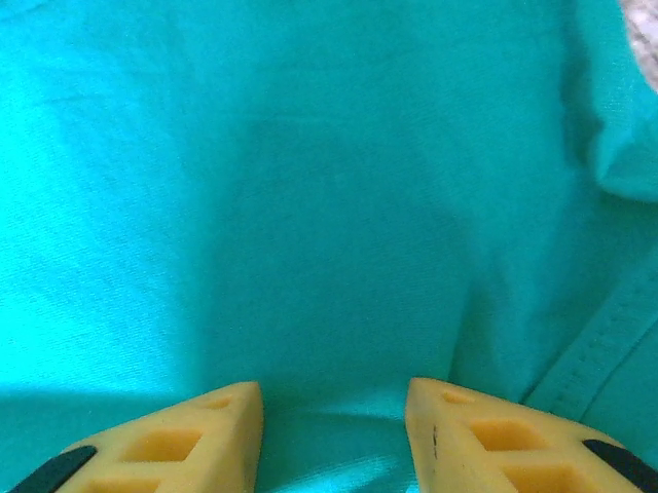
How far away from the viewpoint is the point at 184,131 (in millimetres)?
90

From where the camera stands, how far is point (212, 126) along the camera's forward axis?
3.52 inches

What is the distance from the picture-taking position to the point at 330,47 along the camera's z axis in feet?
0.28

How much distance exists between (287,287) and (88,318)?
50 millimetres

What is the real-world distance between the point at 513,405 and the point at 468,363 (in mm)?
17

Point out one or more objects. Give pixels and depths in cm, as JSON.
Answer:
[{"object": "stitched hem", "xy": [592, 348], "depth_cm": 8.9}]

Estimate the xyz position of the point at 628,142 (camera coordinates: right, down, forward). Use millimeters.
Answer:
(62, -22, 83)

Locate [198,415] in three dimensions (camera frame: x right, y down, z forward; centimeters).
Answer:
(-2.5, 3.1, 7.4)

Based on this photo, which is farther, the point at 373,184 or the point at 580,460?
the point at 373,184

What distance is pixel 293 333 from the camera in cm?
9.4

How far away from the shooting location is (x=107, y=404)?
10.1 centimetres

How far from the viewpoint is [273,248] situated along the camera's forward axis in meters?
0.09

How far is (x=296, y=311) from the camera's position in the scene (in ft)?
0.31

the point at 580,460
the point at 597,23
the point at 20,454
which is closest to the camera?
the point at 580,460

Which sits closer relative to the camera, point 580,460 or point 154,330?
point 580,460

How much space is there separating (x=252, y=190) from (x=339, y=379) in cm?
4.8

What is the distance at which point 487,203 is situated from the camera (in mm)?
88

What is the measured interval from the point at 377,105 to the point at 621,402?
85 mm
